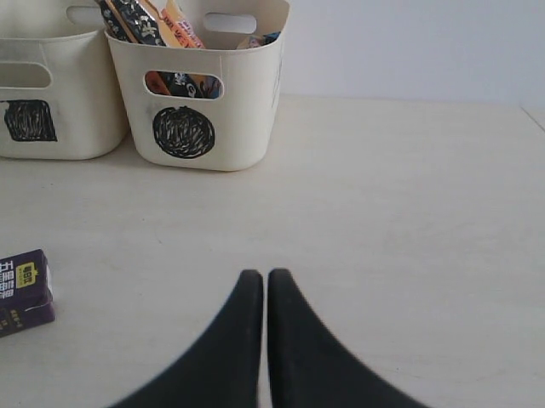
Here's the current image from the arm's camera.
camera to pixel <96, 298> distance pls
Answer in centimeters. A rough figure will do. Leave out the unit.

33

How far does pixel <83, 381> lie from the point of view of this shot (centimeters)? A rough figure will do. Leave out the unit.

28

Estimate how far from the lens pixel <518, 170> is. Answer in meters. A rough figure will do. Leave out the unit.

0.51

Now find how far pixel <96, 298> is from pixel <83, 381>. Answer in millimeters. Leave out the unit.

69

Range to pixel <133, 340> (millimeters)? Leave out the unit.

304

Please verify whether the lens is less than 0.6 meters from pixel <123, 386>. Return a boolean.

True

